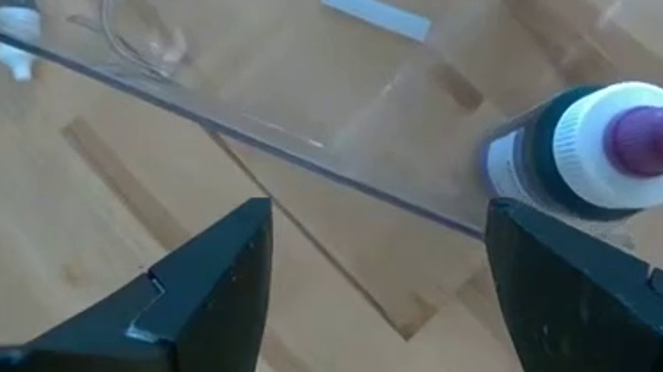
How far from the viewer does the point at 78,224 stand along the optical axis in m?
0.236

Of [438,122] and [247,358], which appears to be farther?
[438,122]

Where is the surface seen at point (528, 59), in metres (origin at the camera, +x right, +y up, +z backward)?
(0.077, 0.050, -0.222)

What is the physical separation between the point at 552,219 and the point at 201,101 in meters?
0.170

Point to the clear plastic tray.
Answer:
(358, 81)

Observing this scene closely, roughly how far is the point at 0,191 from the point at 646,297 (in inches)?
9.60

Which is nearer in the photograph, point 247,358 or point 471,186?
point 247,358

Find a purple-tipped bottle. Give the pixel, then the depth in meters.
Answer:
[605, 148], 0.118 meters

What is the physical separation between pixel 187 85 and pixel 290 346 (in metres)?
0.111

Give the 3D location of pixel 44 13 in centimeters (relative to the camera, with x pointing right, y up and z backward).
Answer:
(-12.1, 7.3, -23.9)

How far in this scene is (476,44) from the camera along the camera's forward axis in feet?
0.735

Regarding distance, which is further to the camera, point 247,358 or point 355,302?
point 355,302

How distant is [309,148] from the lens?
229 millimetres

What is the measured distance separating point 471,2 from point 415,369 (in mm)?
144

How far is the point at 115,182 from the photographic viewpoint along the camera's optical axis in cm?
23.6

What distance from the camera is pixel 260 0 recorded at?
9.12 inches

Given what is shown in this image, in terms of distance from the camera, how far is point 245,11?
232 millimetres

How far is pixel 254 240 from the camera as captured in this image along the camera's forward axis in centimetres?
9.0

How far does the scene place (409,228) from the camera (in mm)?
225
